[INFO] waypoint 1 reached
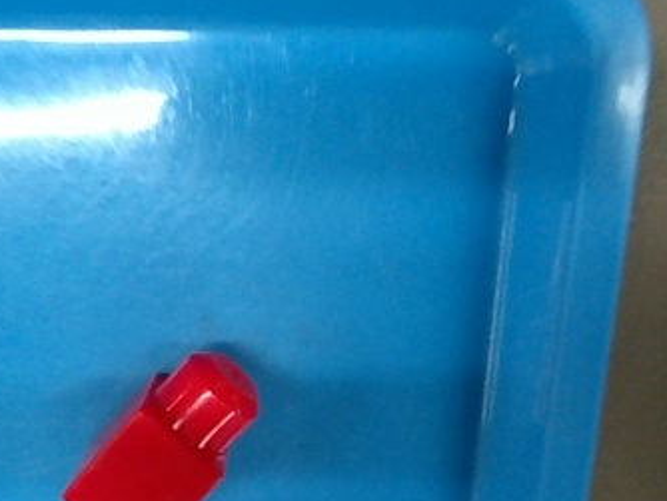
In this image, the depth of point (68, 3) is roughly 20.0 cm.
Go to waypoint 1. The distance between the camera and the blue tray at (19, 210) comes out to 21.7 cm.
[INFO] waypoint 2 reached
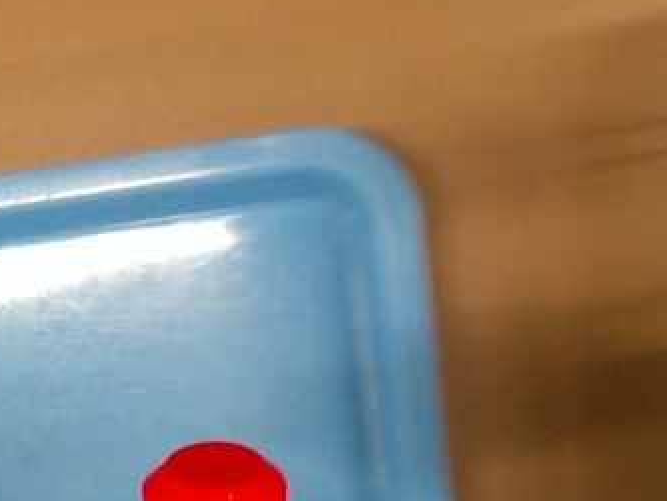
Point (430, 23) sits 29.3 cm from the camera.
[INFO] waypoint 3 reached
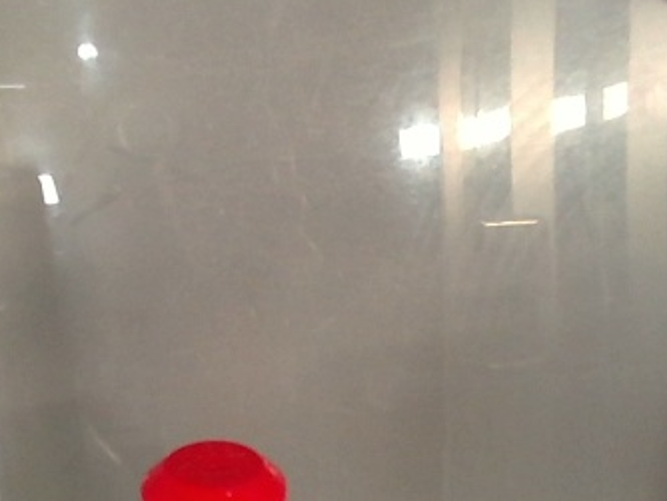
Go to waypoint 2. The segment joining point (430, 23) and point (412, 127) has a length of 3.7 cm.
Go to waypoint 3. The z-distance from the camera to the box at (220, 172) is 24.4 cm.
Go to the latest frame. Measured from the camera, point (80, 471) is 24.4 cm away.
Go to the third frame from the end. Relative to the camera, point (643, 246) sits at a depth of 23.2 cm.
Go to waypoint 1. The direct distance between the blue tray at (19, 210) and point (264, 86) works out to 7.8 cm.
